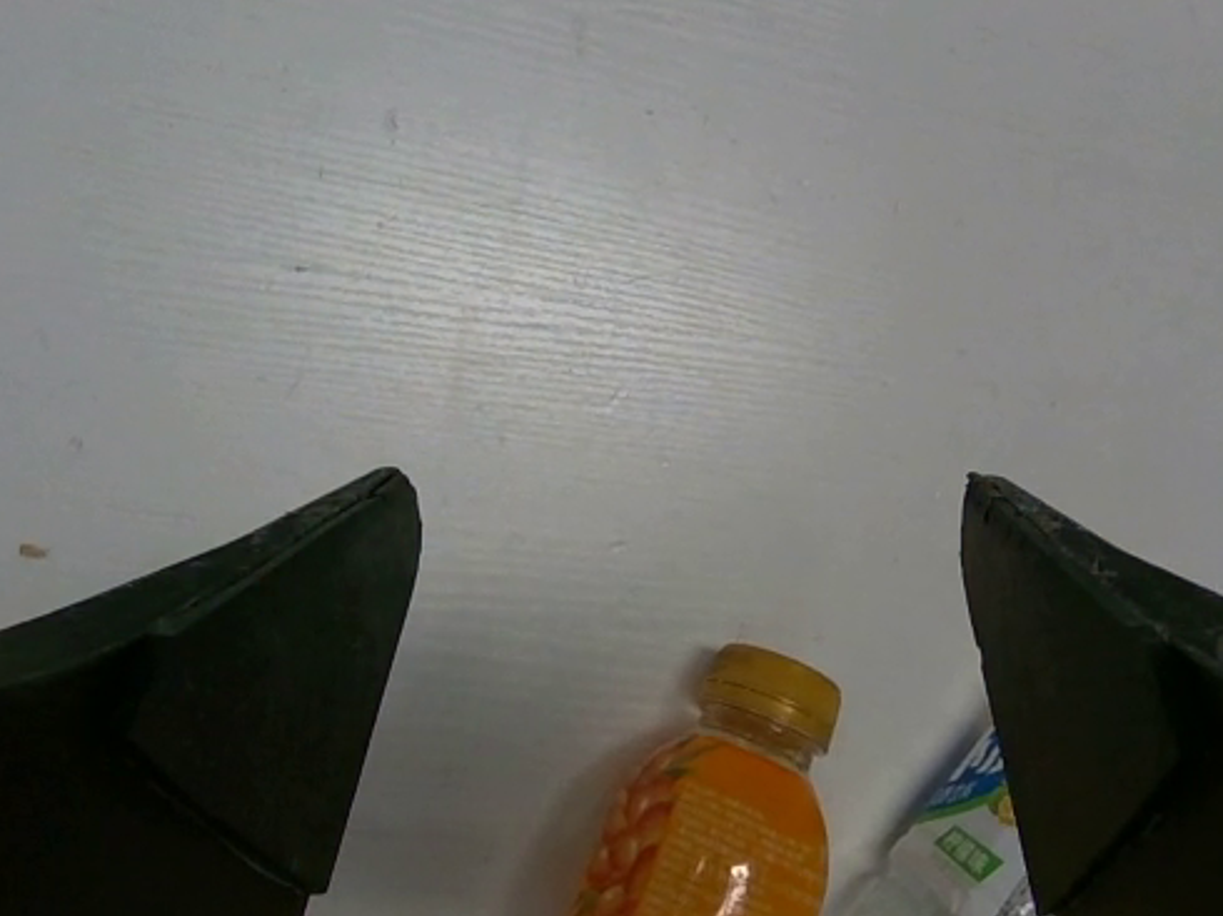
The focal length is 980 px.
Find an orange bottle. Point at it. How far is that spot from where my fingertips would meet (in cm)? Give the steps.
Where the fingertips would meet: pixel (684, 496), depth ≈ 14.9 cm
Orange bottle: pixel (707, 869), depth ≈ 24.3 cm
Forward = object depth − fingertip depth = 24.3 − 14.9 = 9.4 cm
Right of the fingertips ≈ 0.2 cm
Down from the fingertips ≈ 10.4 cm
Straight-line distance = √(forward² + right² + down²) = √(9.4² + 0.2² + 10.4²) = 14.0 cm
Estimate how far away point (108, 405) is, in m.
0.263
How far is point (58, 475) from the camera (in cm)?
25.8
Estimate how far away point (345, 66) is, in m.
0.287
